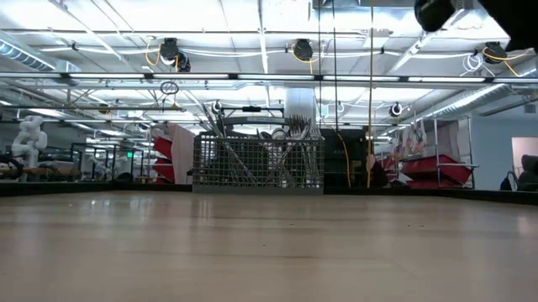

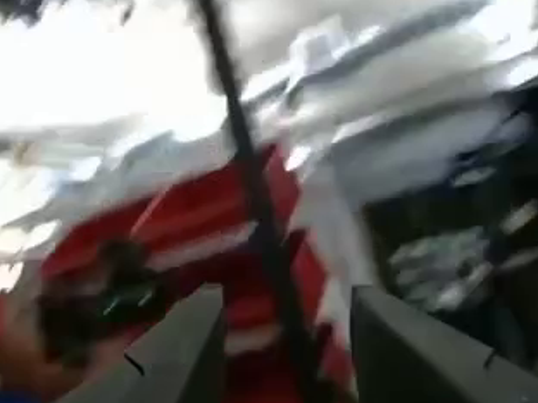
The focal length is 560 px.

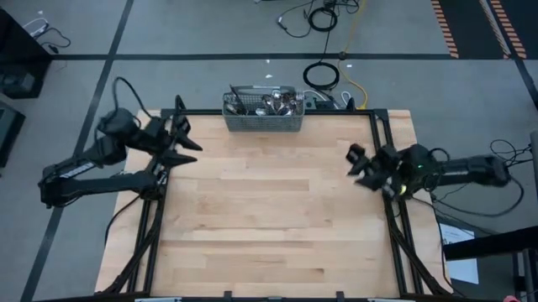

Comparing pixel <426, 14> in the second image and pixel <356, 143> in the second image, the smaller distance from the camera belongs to pixel <426, 14> in the second image.
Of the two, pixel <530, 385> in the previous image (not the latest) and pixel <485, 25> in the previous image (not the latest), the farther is pixel <485, 25> in the previous image (not the latest).
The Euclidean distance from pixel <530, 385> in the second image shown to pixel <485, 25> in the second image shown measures 4.2 meters.
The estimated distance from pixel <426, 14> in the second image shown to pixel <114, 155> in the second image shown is 2.3 meters.
